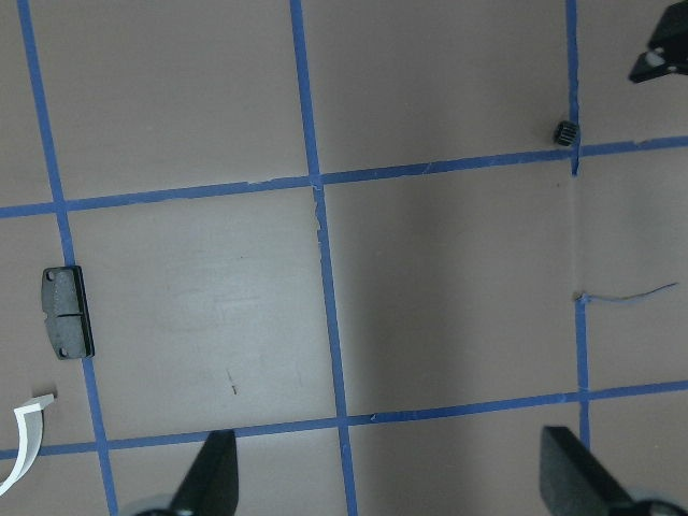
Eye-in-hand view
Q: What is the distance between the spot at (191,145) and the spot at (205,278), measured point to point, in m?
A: My estimate is 0.124 metres.
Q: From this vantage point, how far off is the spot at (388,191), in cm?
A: The depth is 46.4 centimetres.
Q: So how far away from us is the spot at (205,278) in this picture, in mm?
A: It's 473 millimetres away.
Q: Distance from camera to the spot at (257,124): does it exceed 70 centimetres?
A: no
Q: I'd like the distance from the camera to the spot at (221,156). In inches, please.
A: Roughly 18.0 inches from the viewpoint.
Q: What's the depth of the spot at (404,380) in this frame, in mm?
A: Roughly 490 millimetres from the viewpoint.
